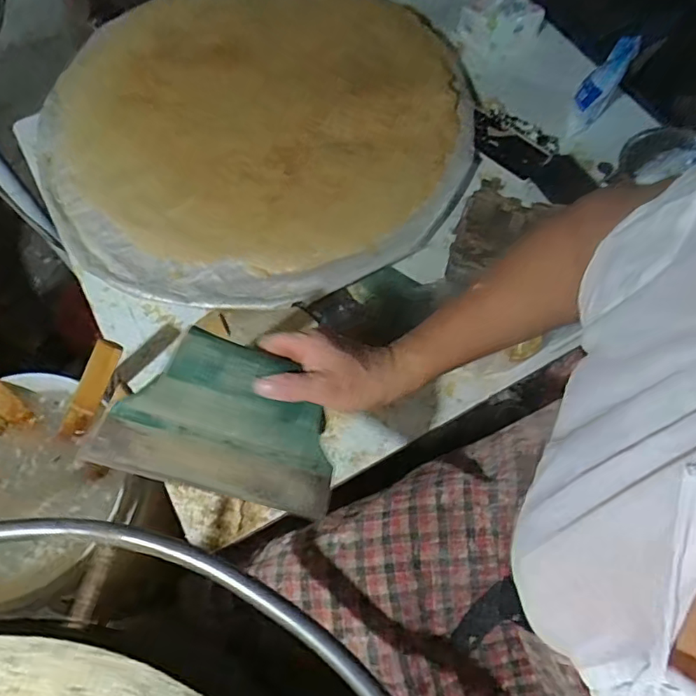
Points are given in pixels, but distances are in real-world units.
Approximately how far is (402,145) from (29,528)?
684 millimetres

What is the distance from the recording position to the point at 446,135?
2.766 ft

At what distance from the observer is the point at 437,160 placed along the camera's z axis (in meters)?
0.829

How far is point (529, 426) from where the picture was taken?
58.2 cm

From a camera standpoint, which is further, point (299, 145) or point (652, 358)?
point (299, 145)

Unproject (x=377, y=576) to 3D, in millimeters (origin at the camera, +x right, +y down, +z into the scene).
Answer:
(29, 225, 539)

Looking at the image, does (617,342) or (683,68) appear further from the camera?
(683,68)

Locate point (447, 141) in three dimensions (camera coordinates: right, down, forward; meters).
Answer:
(0.152, -0.318, 0.843)

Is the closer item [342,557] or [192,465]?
[192,465]

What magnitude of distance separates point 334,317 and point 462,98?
1.415 ft

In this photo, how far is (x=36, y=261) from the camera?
1.582m

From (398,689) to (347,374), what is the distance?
31.5cm

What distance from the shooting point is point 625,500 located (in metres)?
0.267

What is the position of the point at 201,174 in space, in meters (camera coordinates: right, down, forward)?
(-0.221, -0.261, 0.826)

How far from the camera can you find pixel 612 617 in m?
0.295

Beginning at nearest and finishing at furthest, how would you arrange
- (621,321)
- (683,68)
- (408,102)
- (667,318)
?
(667,318)
(621,321)
(408,102)
(683,68)

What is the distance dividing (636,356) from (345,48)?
2.723 feet

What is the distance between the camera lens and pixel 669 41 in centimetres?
110.2

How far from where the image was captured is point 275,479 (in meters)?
0.465

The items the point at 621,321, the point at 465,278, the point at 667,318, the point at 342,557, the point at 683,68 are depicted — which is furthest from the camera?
the point at 683,68

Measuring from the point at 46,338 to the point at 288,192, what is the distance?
1.185 meters

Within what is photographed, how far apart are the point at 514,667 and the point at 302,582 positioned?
229mm

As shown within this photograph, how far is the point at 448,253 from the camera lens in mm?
814
